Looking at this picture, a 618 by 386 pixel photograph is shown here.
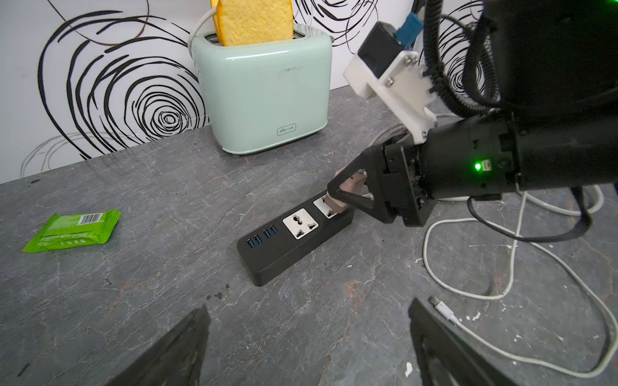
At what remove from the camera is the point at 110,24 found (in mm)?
343

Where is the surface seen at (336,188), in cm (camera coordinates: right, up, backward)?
(3.3, 0.6, -23.9)

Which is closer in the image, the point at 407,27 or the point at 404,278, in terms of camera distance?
the point at 407,27

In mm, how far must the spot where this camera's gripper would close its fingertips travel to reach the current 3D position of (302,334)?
147

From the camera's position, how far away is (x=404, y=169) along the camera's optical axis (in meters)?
0.16

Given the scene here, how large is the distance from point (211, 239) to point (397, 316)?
24.1cm

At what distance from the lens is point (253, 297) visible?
24.0cm

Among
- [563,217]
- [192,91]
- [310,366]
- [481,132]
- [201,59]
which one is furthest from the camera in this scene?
[192,91]

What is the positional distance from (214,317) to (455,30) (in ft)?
2.90

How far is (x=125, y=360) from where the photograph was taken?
0.657ft

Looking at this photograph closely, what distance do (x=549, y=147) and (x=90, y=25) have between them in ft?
1.83

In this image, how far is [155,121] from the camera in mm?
451

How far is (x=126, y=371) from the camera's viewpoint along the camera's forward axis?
0.06 metres

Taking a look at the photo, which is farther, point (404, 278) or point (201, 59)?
point (201, 59)

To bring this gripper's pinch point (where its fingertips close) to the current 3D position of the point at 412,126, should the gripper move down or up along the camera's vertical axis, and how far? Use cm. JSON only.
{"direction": "up", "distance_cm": 10.0}

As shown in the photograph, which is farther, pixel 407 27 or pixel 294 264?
pixel 294 264

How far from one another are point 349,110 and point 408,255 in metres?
0.38

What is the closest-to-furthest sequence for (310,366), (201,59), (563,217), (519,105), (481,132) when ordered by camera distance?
(519,105) → (481,132) → (310,366) → (201,59) → (563,217)

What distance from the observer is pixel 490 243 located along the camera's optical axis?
11.62 inches

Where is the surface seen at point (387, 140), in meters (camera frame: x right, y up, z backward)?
(0.067, 0.043, -0.181)

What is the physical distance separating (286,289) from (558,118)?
24.9 cm

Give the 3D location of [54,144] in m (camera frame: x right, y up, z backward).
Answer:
(-0.442, 0.083, -0.378)

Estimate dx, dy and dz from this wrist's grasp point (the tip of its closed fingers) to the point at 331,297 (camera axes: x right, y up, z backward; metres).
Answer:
(0.027, -0.057, -0.147)

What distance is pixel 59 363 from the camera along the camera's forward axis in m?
0.20

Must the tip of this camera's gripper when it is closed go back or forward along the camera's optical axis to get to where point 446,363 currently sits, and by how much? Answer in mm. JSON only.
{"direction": "back", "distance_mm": 26}

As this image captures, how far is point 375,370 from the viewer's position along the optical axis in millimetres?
201

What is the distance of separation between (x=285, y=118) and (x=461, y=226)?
1.050ft
